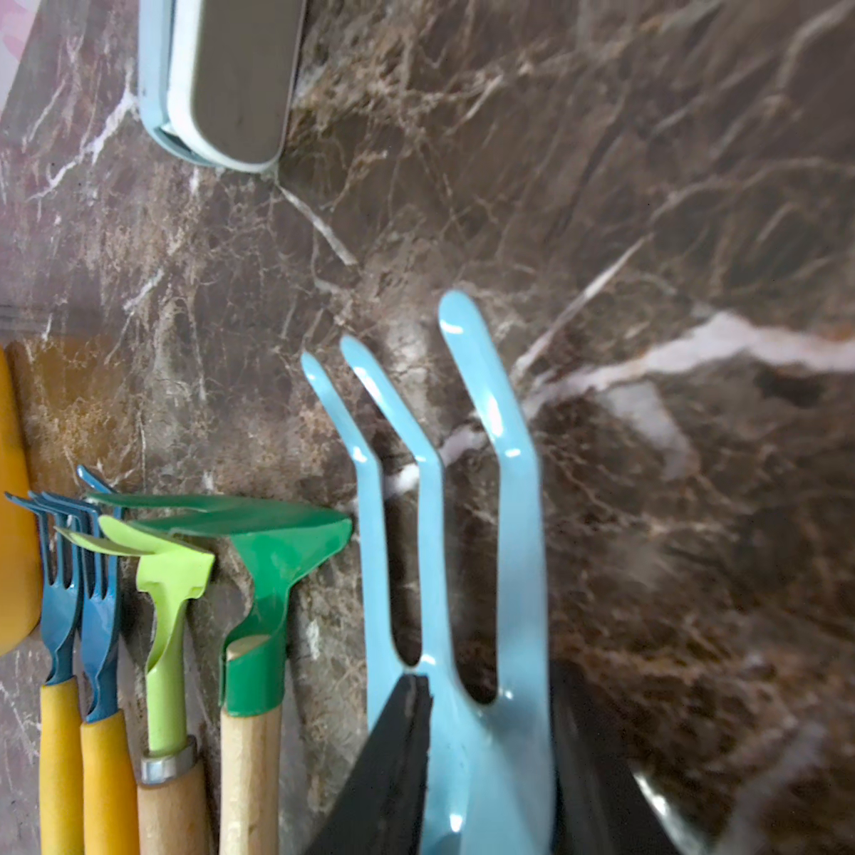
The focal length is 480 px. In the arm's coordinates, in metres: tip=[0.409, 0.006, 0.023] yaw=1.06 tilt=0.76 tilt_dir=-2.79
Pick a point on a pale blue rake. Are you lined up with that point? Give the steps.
Pale blue rake: pixel (492, 762)
Going straight down, the gripper lands at: (500, 706)
Gap right in the image ≈ 0.001 m
Gap up in the image ≈ -0.008 m
Image right, in the arm's axes = (cos(yaw), sin(yaw)) = (cos(1.06), sin(1.06)) = (0.489, 0.872)
Image up, in the arm's axes = (-sin(yaw), cos(yaw)) = (-0.872, 0.489)
Move = gap right × image right + gap up × image up = 0.001 × (0.489, 0.872) + (-0.008) × (-0.872, 0.489) = (0.007, -0.003) m
Target = tip + move = (0.409, 0.006) + (0.007, -0.003) = (0.416, 0.003) m
Distance to move = √(0.007² + (-0.003)²) = 0.008 m
Lined up (within 0.02 m)? 0.008 < 0.02, so yes
